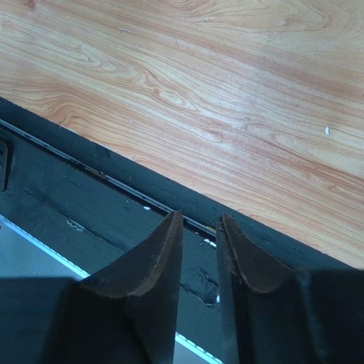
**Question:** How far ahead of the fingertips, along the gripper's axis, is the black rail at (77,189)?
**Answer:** Around 14.8 centimeters.

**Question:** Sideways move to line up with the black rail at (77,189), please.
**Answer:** Left by 14.0 centimeters.

